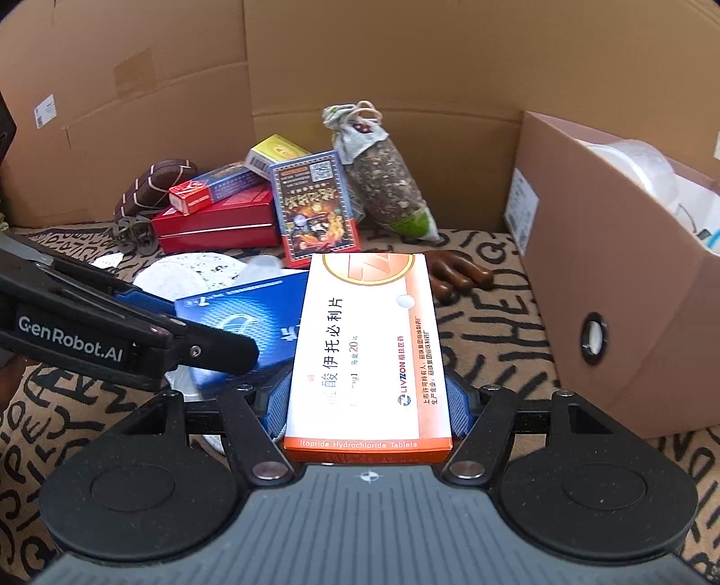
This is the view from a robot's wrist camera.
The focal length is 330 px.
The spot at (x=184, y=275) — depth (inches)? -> approx. 10.3 inches
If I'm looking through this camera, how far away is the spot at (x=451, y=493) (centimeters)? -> approx. 5.0 centimeters
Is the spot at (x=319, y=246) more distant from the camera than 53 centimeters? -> no
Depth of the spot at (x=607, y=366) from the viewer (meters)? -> approx. 0.123 meters
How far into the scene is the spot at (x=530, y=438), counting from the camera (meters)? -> approx. 0.138 meters
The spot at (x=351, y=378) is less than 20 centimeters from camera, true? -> yes
